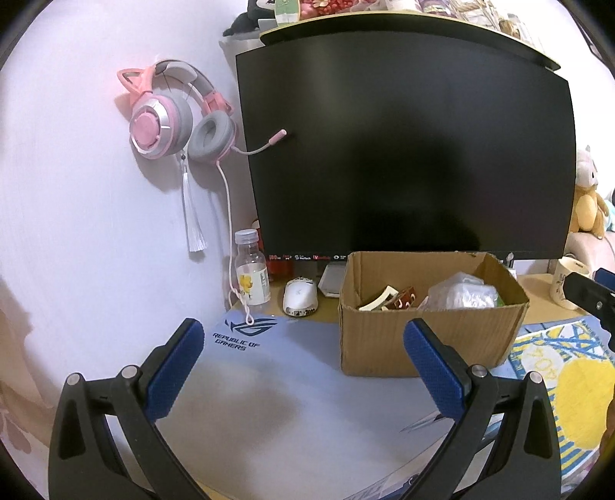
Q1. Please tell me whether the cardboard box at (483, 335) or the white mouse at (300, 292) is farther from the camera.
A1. white mouse

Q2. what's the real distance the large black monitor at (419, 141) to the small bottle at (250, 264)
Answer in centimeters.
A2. 33.0

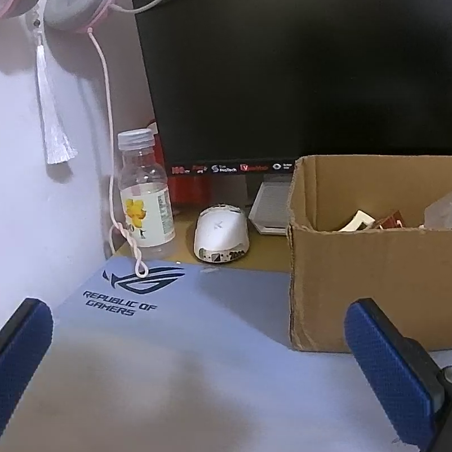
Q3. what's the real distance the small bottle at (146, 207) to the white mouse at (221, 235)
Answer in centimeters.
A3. 8.7

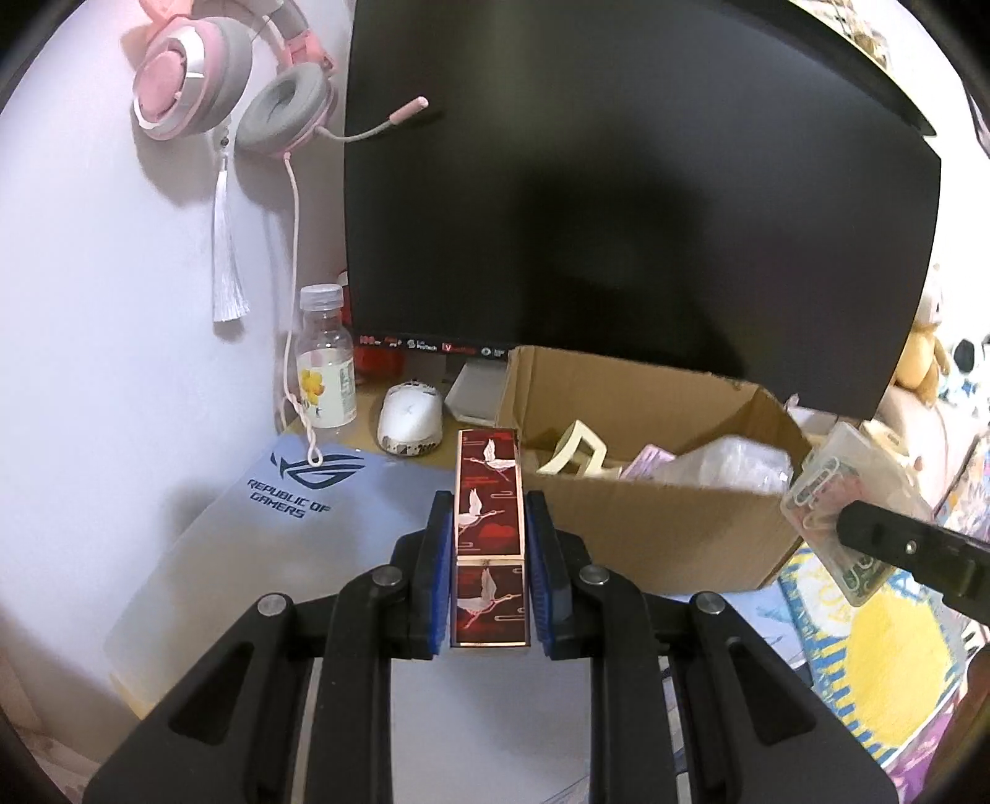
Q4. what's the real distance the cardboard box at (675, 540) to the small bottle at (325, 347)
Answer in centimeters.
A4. 30.9

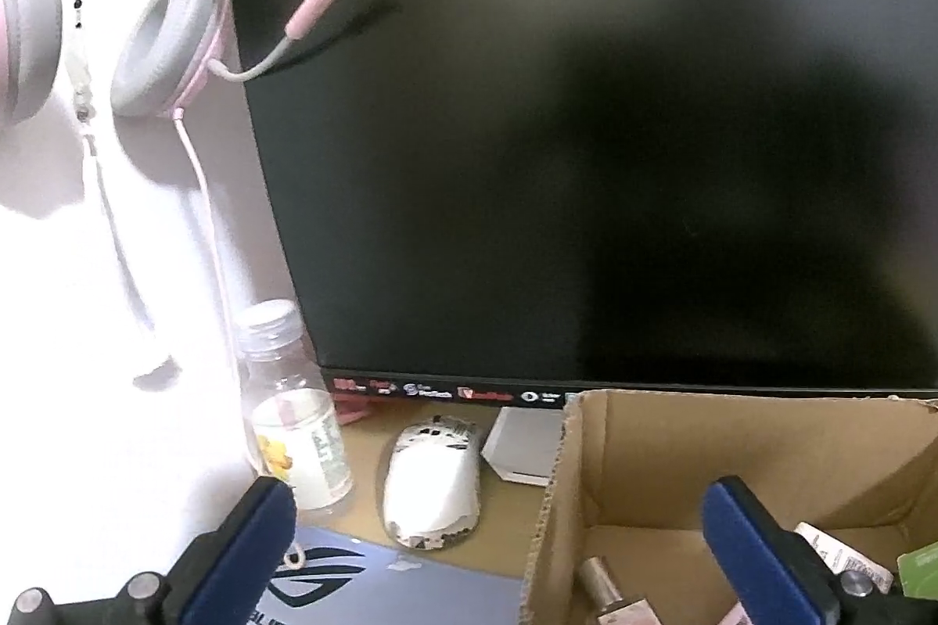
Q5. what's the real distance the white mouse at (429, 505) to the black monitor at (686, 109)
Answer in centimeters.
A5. 24.9

